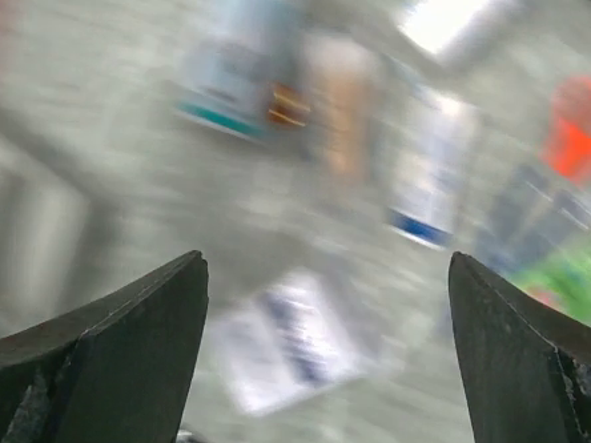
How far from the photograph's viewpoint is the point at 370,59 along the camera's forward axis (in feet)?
1.00

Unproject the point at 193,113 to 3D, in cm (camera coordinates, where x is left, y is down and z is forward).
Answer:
(7.4, -7.9, 38.7)

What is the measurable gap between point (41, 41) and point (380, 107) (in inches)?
12.64

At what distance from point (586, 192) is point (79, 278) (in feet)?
1.30

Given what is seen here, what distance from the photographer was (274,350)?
1.153ft

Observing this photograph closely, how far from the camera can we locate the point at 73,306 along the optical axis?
0.47m

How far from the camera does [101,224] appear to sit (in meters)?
0.44

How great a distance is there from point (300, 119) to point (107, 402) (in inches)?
10.60

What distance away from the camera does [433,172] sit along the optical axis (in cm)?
29.8

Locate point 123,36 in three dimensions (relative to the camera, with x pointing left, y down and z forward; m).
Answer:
(0.134, -0.145, 0.416)

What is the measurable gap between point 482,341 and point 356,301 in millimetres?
226

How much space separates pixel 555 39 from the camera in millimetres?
263

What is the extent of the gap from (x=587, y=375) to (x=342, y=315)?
261 mm

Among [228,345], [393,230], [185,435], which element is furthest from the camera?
[185,435]

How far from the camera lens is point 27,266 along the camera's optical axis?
0.49m

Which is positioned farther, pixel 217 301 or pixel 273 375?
pixel 217 301

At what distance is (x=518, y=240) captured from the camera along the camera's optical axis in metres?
0.28

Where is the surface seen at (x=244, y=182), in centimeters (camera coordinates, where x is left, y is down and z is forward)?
(3.5, -2.7, 37.1)

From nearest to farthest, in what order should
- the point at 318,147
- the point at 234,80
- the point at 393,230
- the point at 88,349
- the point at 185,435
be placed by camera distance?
the point at 88,349 < the point at 393,230 < the point at 318,147 < the point at 234,80 < the point at 185,435

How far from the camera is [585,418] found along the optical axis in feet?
0.20

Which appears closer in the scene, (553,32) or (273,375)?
(553,32)

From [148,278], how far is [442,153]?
0.695ft

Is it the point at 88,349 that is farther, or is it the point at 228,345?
the point at 228,345
